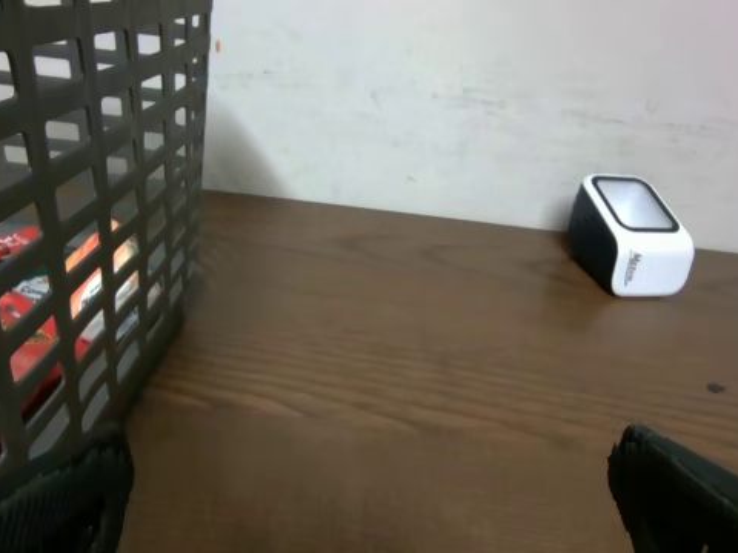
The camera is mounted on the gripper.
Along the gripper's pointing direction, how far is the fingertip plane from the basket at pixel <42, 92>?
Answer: The basket at pixel <42, 92> is 10.5 cm ahead.
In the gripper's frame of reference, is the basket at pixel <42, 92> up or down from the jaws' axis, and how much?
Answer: Shift 5.5 cm up.
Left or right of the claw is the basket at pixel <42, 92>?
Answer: For the basket at pixel <42, 92>, it's left.
